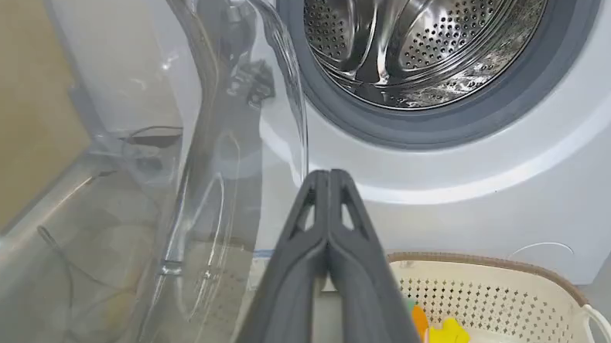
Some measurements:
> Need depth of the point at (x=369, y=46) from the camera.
About 31.0 inches.
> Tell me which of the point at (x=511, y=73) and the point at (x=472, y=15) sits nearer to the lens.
The point at (x=511, y=73).
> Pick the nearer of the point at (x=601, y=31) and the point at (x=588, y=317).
The point at (x=601, y=31).
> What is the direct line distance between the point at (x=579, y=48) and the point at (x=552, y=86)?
About 1.9 inches.
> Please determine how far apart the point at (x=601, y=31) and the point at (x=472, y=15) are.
About 13.8 inches.
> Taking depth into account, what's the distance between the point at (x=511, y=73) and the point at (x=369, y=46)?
About 15.7 inches.
